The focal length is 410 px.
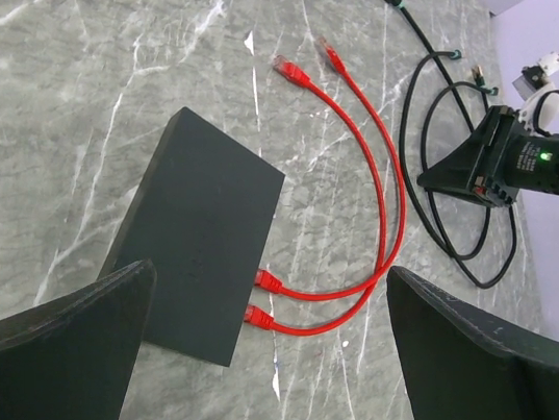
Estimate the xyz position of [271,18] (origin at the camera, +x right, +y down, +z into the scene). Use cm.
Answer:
(-0.8, -18.8, 40.6)

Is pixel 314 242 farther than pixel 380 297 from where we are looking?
No

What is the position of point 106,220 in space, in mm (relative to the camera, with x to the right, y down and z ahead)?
(-114, 7, 269)

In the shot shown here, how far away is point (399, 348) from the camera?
0.129m

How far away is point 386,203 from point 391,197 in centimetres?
1.4

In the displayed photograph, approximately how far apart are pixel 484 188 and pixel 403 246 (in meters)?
0.108

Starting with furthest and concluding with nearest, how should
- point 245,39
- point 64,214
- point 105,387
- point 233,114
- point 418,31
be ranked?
1. point 418,31
2. point 245,39
3. point 233,114
4. point 64,214
5. point 105,387

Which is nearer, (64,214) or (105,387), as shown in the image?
(105,387)

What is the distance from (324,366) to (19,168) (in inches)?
11.08

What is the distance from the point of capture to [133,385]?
259 mm

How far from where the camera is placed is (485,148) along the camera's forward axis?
1.444 ft

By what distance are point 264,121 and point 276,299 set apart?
0.159 meters

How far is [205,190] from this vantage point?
0.953ft

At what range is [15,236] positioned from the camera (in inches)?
9.25

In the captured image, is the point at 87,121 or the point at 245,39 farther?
the point at 245,39

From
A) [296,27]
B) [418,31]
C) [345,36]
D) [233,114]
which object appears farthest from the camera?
[418,31]

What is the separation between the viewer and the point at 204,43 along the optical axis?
0.348 m

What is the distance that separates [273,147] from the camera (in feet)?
1.227

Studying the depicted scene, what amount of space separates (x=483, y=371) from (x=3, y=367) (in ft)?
0.287

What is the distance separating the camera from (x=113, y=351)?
4.57 inches

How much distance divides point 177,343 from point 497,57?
0.818 m

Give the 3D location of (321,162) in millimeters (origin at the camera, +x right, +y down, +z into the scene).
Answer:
(42, -48, 411)

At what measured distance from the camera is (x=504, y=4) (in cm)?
80.7
